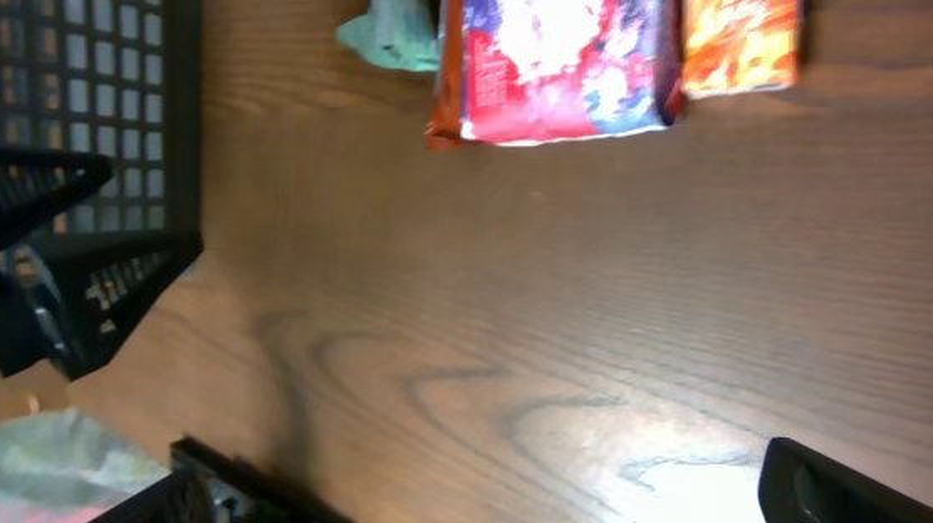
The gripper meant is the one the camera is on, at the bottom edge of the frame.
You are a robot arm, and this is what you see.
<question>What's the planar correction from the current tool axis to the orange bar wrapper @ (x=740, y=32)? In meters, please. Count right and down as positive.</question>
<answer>[+0.129, -0.080]</answer>
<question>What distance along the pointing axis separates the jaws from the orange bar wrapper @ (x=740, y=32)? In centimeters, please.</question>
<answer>21.9</answer>
